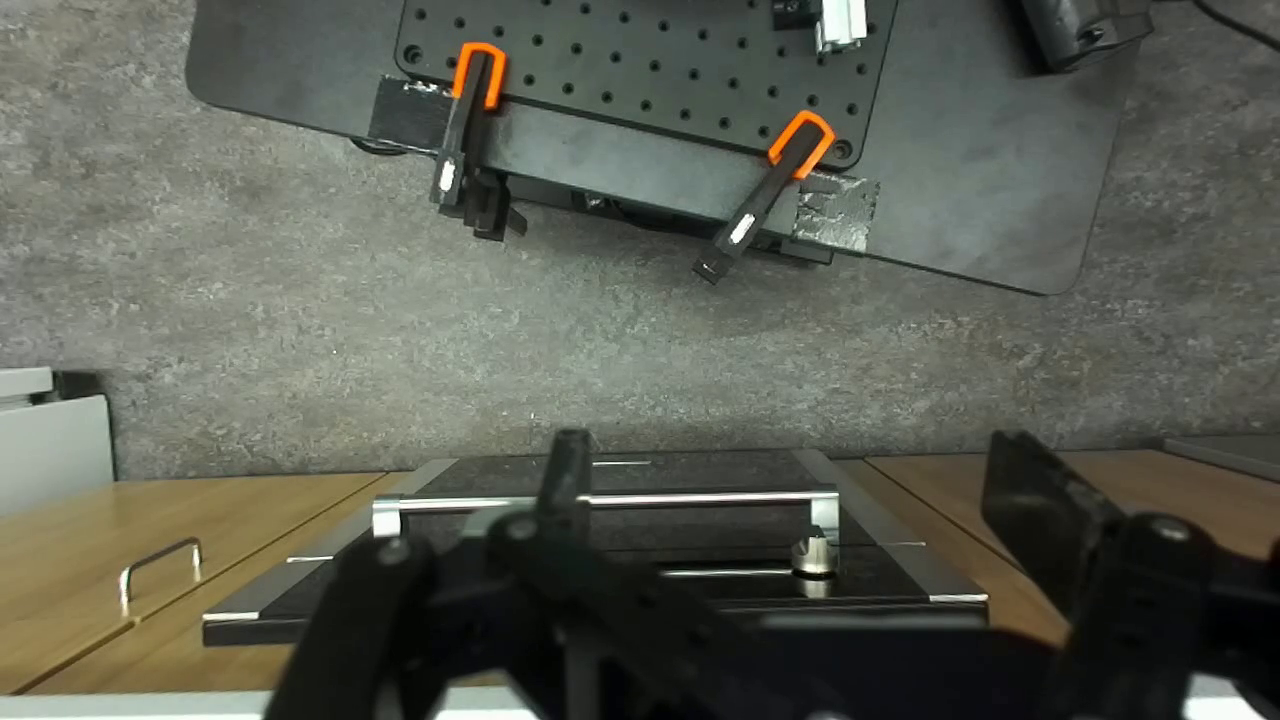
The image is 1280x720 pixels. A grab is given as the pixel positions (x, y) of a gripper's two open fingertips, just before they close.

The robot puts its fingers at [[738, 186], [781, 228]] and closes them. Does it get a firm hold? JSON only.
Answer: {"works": true}

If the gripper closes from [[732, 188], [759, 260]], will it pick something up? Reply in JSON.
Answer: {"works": true}

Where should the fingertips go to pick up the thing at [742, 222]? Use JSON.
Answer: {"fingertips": [[746, 173], [792, 208]]}

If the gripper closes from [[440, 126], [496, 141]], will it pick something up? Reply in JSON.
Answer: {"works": true}

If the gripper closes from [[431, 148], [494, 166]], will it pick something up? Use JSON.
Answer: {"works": true}

